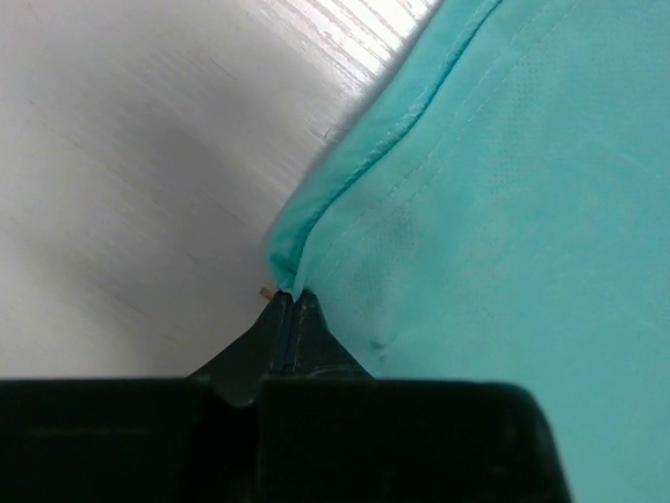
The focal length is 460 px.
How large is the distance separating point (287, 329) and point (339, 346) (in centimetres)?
1.6

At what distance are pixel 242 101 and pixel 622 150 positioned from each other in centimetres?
11.2

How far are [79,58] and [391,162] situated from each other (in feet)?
0.29

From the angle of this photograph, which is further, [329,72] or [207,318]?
[207,318]

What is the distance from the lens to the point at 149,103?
12.1 centimetres

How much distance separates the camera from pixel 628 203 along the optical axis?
0.14 m

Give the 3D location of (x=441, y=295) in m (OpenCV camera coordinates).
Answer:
(0.035, 0.015, 0.152)

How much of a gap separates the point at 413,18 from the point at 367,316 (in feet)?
0.29

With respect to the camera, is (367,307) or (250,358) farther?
(367,307)

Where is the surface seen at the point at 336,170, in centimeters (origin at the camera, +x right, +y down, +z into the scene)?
(0.0, -2.3, 13.2)

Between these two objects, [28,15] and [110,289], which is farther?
[110,289]

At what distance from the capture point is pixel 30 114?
119 mm

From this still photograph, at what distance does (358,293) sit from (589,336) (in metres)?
0.09

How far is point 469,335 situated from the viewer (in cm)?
15.9

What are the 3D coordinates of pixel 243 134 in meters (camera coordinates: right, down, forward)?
(-0.026, -0.033, 0.127)

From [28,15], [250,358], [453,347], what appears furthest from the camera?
[453,347]

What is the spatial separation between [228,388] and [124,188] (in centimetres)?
8.2

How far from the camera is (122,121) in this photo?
0.401ft

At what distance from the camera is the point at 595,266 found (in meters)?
0.15

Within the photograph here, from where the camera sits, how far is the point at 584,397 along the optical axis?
0.569 ft

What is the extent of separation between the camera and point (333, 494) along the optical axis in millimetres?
30

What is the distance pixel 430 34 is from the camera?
0.397ft

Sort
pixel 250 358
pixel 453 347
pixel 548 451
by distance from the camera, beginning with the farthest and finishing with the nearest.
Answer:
pixel 453 347 > pixel 250 358 > pixel 548 451
